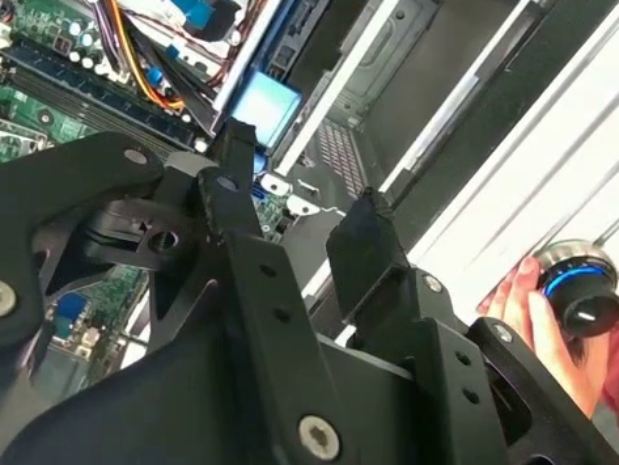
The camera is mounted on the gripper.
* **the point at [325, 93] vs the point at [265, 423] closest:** the point at [265, 423]
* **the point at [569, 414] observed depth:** 4.0 in
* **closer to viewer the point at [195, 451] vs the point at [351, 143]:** the point at [195, 451]
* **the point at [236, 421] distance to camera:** 2.7 in
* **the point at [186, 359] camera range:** 2.9 in
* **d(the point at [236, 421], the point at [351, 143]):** 11.4 in
